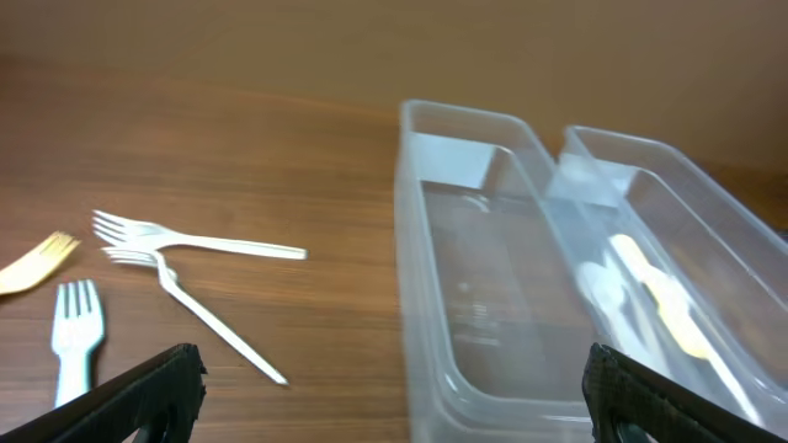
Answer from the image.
the white plastic utensil @ (124,256) L/R	left
fingertip distance (the white fork @ (78,327))	25.4 centimetres
the white plastic utensil @ (124,256) depth from viewpoint	30.3 centimetres
